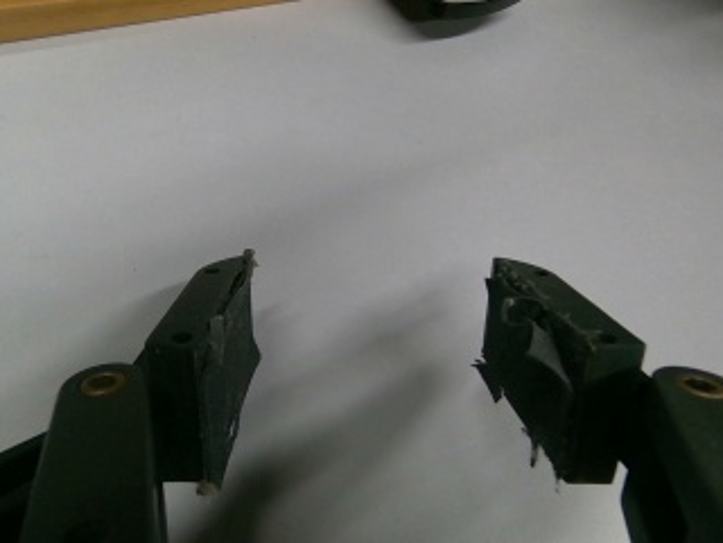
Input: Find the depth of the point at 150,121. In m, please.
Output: about 0.129 metres
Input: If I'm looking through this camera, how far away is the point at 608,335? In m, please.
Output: about 0.074 metres
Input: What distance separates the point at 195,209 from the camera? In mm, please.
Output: about 122 millimetres
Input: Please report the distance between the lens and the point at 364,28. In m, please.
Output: about 0.173 metres
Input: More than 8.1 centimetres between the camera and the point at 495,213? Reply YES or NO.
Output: YES
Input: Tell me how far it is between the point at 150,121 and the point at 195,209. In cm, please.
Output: about 3.0 centimetres
